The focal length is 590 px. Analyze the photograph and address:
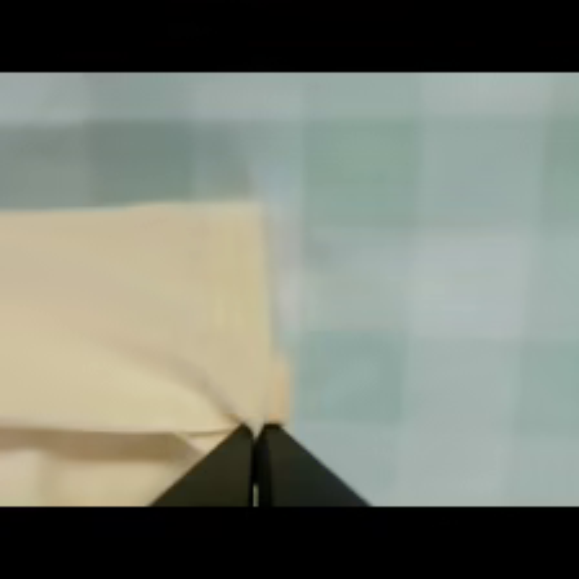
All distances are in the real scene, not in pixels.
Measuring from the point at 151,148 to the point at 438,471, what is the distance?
0.163 m

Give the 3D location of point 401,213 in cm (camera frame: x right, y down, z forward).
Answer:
(5.2, -3.8, 20.5)

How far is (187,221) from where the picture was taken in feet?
0.706

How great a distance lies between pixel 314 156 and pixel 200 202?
4.4 centimetres

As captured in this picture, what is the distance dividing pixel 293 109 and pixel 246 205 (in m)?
0.036

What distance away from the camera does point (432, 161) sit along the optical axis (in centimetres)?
19.9

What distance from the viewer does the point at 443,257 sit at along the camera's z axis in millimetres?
210

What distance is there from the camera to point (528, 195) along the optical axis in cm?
19.7

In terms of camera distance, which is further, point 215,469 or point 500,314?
point 500,314

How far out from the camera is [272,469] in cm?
15.6

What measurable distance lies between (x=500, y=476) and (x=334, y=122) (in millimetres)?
146

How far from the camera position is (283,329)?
224mm

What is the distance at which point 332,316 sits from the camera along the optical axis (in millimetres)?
219

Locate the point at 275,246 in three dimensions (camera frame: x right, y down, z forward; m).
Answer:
(0.009, -0.027, 0.216)

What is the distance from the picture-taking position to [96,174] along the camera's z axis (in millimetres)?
219

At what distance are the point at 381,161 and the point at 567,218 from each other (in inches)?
2.52

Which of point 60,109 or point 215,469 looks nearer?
point 215,469

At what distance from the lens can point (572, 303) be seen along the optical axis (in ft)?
0.670

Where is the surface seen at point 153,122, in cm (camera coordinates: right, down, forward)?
(-3.5, -7.1, 21.0)
